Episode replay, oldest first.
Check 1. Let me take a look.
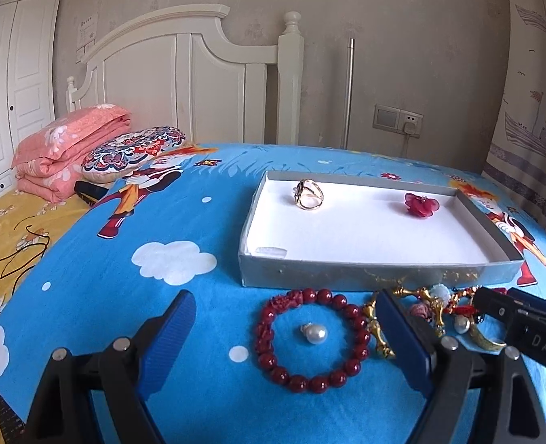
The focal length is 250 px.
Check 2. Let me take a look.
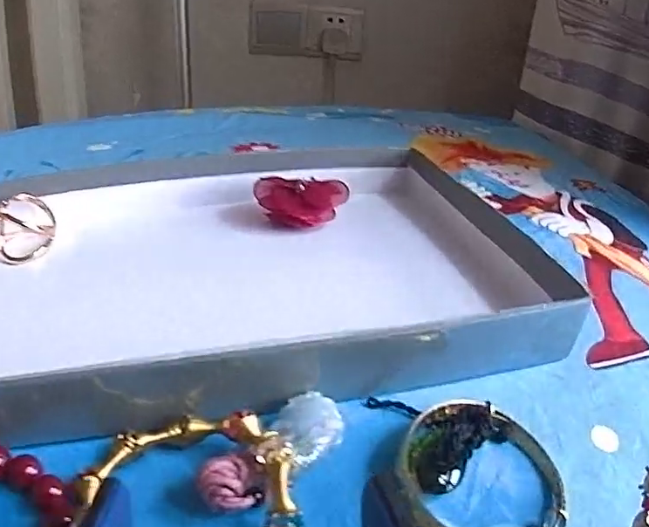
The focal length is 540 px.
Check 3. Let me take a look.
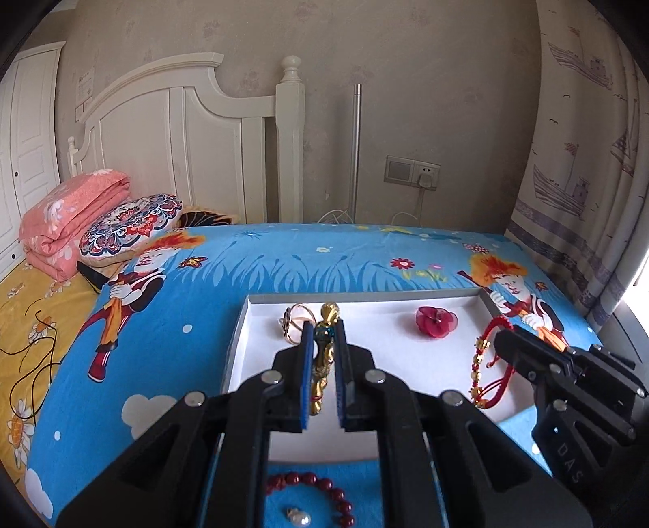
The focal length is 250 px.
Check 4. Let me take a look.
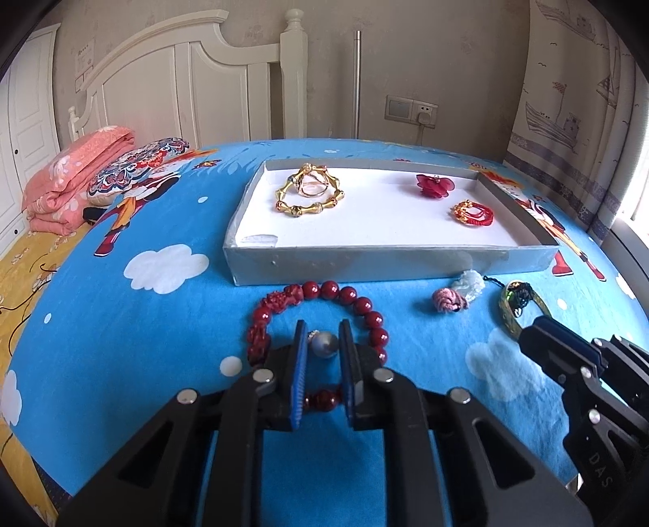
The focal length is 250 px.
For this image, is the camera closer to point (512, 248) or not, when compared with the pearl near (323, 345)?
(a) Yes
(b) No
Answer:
b
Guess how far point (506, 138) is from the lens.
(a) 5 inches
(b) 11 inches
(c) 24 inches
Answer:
c
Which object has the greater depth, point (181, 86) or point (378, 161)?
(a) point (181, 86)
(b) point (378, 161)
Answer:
a
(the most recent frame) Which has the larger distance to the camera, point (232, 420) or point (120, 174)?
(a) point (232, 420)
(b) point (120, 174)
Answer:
b
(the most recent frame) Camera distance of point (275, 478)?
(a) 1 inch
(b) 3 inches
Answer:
b
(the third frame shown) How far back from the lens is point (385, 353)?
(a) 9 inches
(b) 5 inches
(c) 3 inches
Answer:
a
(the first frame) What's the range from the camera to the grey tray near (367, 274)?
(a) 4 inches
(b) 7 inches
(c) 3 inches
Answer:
b
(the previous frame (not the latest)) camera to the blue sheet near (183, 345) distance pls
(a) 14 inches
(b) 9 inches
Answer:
b
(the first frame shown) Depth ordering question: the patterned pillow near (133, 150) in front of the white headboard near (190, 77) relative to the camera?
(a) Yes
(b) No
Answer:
a
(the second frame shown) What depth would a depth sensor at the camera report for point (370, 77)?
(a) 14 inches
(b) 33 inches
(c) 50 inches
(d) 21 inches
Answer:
b
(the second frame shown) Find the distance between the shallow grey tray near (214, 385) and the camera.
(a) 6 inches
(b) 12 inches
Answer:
a
